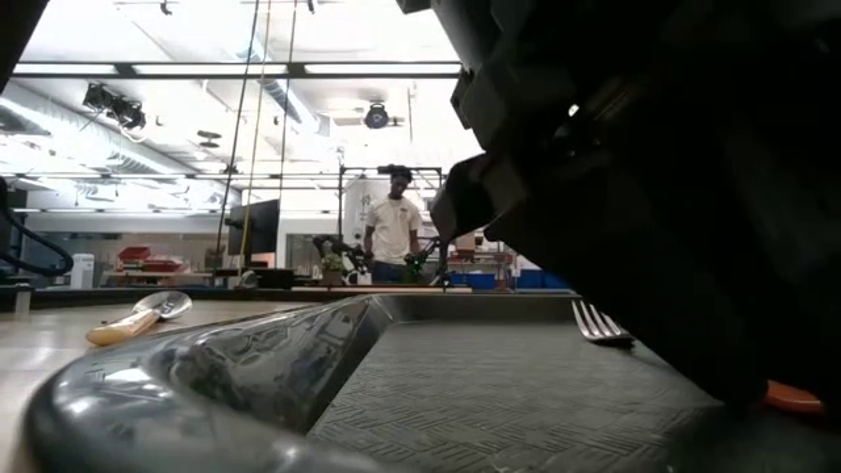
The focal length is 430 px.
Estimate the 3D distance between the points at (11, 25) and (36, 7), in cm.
2.3
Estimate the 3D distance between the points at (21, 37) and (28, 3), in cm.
2.9
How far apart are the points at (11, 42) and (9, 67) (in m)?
0.022
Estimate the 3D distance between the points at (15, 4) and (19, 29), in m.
0.019
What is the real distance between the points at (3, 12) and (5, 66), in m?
0.045
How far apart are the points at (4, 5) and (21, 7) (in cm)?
0.9
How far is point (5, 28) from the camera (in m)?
0.305
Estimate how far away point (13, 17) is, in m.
0.302
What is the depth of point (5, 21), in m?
0.302
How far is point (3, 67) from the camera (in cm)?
32.4
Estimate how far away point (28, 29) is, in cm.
31.2
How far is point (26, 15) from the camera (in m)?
0.305
